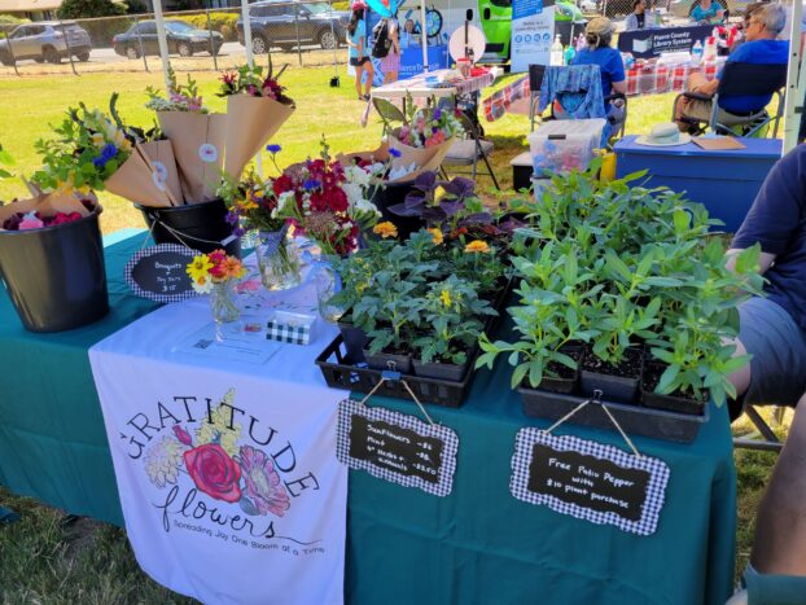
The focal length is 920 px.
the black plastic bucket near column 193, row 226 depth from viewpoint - 2.00 m.
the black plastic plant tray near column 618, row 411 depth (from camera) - 1.50 m.
